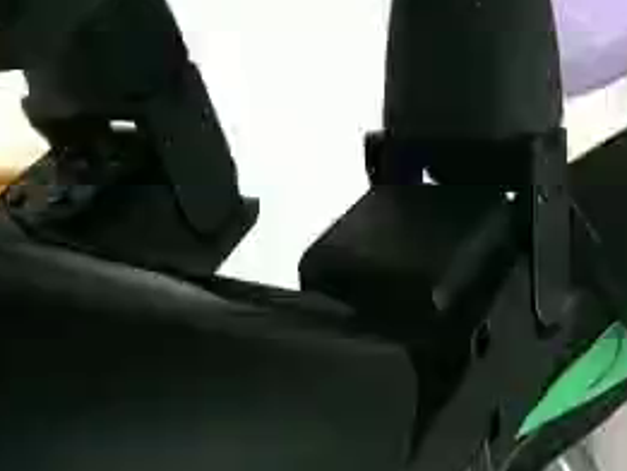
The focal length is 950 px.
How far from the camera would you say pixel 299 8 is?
264 millimetres

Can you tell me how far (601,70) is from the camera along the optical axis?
38.9cm

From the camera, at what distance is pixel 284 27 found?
27.0cm

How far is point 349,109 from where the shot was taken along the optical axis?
0.342m

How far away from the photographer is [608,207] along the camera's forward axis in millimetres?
908

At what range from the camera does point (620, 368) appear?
36.35 inches

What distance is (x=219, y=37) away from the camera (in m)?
0.258

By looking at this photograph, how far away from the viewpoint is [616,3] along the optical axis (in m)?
0.368
